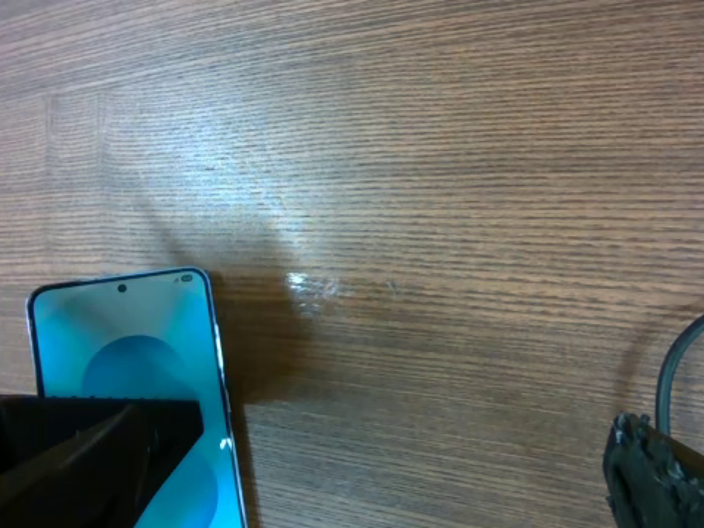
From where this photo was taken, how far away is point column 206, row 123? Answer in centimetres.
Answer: 22.0 cm
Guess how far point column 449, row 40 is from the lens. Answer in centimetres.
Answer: 18.0 cm
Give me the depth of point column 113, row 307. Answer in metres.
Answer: 0.200 m
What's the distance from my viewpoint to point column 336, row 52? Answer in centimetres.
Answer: 19.7 cm
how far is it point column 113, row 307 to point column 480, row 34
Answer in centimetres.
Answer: 18.1 cm
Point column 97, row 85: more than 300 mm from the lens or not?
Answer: No
